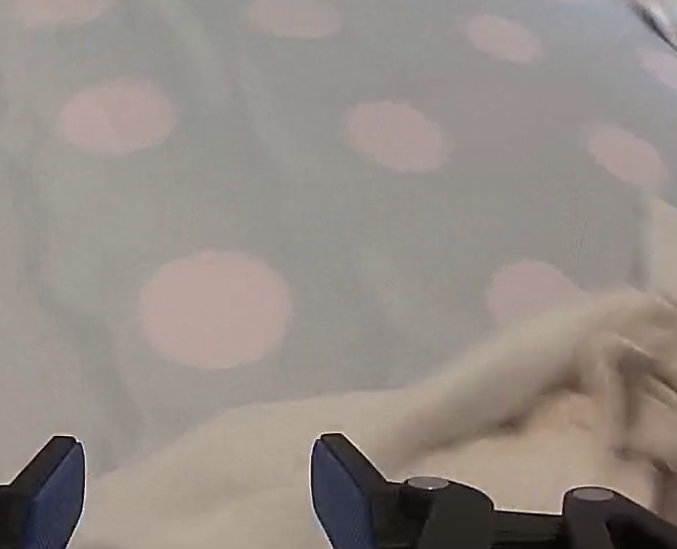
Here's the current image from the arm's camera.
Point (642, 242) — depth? approx. 451mm
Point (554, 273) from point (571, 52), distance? approx. 274mm
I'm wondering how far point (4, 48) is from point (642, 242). approx. 434mm
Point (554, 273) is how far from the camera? approx. 414mm
